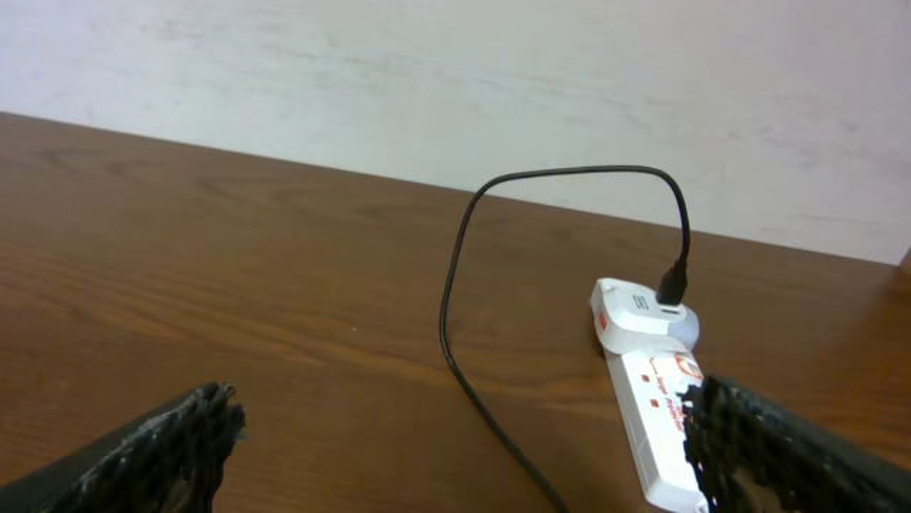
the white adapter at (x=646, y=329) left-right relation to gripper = right
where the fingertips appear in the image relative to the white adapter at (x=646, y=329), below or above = below
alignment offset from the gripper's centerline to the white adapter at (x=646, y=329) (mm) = 138 right and 114 down
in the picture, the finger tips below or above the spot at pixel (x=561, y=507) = above
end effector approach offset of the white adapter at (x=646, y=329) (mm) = 205
